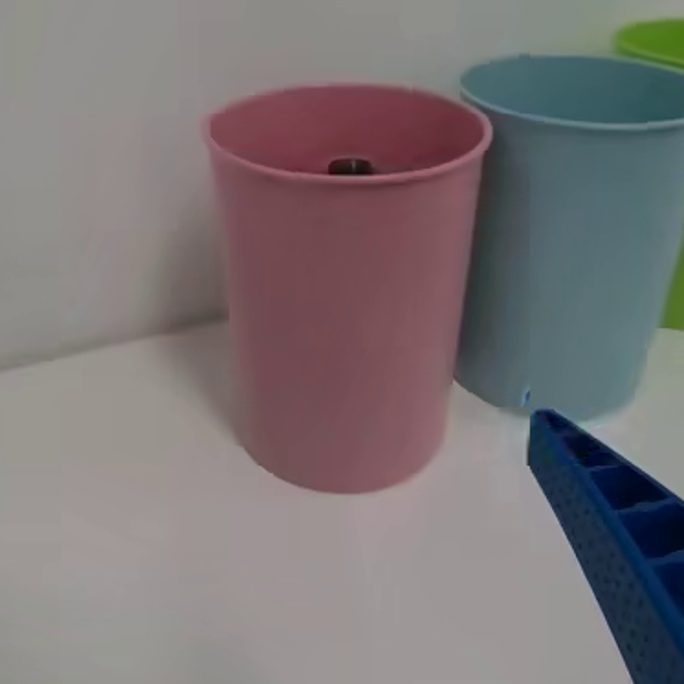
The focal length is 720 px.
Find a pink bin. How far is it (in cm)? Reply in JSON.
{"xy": [343, 323], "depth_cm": 40.3}
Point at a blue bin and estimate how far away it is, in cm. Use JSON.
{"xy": [585, 197], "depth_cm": 43.5}
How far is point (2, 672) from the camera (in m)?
0.37
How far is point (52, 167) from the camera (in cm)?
53.7
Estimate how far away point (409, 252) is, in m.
0.39
